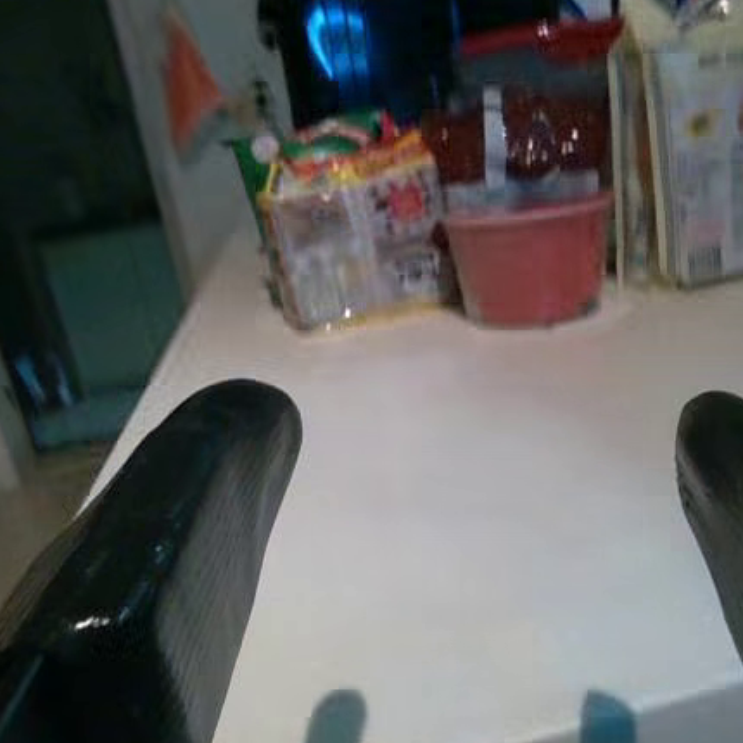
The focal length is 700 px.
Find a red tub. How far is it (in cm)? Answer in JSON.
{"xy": [503, 280], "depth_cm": 49.4}
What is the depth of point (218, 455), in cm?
7.6
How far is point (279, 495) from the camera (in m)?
0.100
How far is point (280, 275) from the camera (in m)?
0.571
